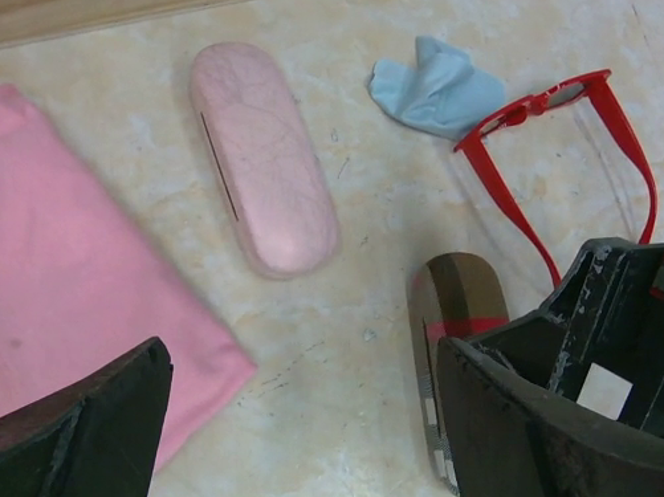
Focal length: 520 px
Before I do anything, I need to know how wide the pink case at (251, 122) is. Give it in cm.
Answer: Probably around 6.3 cm.
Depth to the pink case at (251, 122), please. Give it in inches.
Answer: Close to 12.5 in.
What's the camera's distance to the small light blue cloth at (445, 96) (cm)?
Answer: 39.3 cm, roughly.
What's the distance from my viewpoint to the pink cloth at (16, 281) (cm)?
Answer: Around 27.6 cm.
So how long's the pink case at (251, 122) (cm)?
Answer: 15.6 cm end to end.
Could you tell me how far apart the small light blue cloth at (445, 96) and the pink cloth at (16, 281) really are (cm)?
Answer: It's about 32.2 cm.
